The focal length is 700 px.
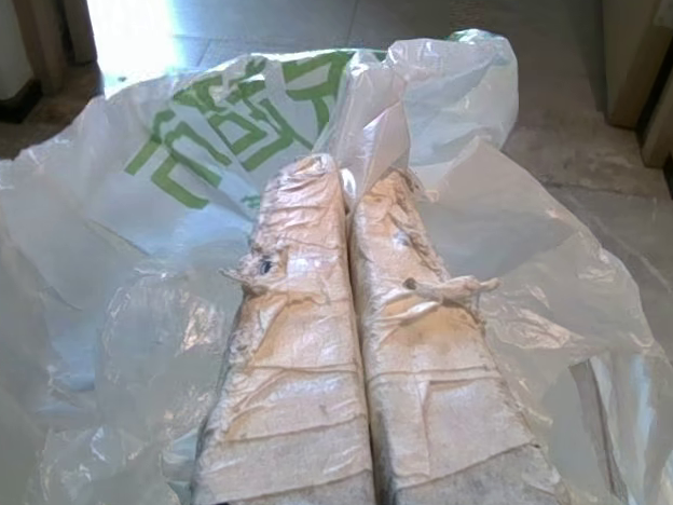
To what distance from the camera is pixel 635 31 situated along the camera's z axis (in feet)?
4.28

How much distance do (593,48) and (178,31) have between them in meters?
0.94

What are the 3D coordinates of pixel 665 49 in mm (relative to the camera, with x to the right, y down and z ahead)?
(568, -354, 1241)

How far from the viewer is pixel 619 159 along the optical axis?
1.31 m

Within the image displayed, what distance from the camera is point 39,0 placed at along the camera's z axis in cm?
123.2

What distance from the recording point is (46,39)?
4.200 feet

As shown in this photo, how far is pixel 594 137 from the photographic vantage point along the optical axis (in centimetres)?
134.8

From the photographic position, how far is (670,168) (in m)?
1.26

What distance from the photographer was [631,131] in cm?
137.0

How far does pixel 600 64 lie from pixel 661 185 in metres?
0.42

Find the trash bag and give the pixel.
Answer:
(190, 185)

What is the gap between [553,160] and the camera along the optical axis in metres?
1.29

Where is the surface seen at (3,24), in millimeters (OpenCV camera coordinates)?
(-597, -408, 1186)
